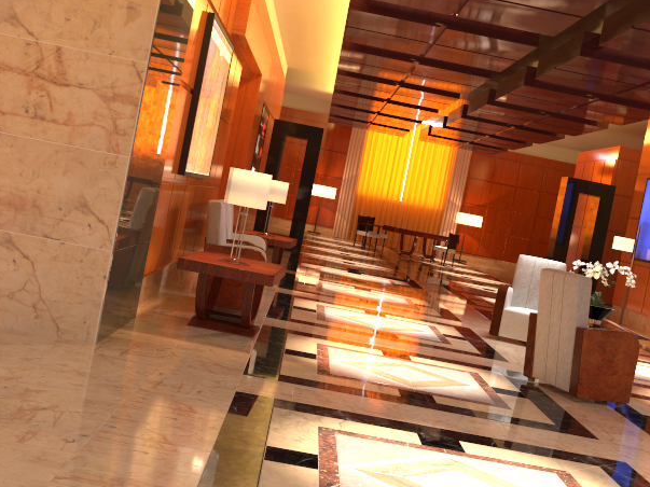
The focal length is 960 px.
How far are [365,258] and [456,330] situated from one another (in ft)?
36.1

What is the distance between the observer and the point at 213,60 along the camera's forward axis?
8.97m

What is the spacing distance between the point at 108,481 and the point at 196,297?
380 cm

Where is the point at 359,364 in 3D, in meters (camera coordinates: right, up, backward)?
(0.26, -0.91, -7.15)

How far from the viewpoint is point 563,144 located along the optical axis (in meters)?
29.4

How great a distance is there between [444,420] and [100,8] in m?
3.29

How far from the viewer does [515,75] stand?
46.5 feet

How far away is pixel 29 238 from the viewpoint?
19.7 feet

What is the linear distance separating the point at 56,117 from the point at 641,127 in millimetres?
18521

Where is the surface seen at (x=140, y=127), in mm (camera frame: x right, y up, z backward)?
(-1168, 736, -6092)

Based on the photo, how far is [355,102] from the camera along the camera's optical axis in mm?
20363

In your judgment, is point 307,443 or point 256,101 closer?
point 307,443

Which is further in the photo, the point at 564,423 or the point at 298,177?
the point at 298,177

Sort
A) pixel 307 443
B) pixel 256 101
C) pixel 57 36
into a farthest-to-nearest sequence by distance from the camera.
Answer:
pixel 256 101
pixel 57 36
pixel 307 443

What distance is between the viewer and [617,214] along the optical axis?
68.1 feet

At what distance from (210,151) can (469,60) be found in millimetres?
4048

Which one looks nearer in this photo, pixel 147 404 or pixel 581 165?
pixel 147 404

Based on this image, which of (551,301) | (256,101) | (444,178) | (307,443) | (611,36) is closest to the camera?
(307,443)

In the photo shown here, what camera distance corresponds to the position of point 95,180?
236 inches

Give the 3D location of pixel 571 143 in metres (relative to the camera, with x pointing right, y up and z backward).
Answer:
(7.46, 3.01, -28.56)

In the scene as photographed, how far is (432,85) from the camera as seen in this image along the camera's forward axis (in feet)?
50.3

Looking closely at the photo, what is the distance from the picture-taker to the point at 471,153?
30.3 m

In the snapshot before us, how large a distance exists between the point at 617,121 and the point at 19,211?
11488mm
